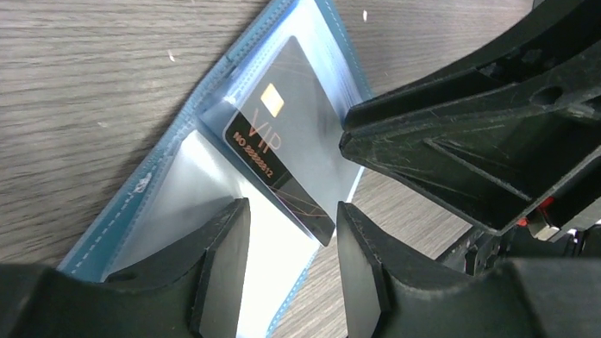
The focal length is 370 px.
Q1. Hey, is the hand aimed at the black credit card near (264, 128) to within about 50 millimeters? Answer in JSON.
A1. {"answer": true}

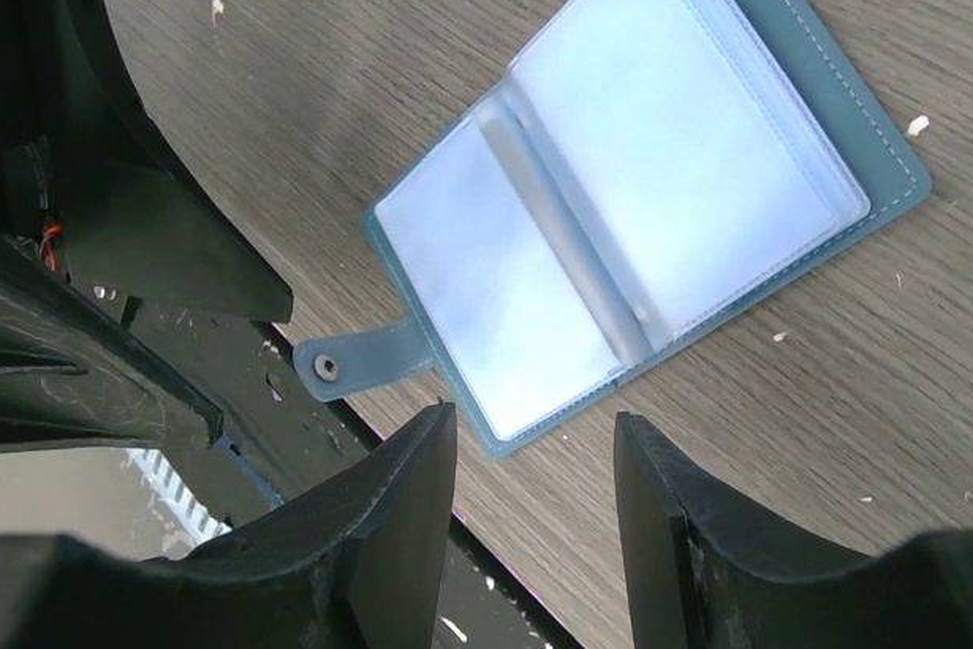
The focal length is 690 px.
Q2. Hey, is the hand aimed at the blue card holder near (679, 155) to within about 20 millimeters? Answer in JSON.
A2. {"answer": false}

